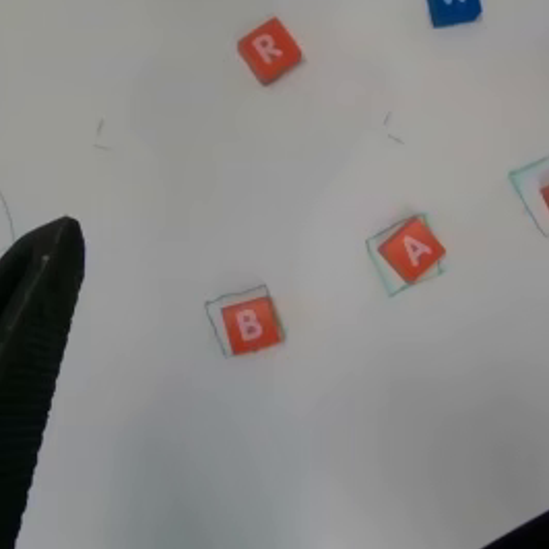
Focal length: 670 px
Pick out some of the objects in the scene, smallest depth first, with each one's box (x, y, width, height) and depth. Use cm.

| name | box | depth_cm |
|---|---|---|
| red letter block | [221, 297, 60, 58] | 40.8 |
| red letter block | [378, 217, 68, 66] | 41.9 |
| red letter block | [237, 19, 64, 66] | 42.1 |

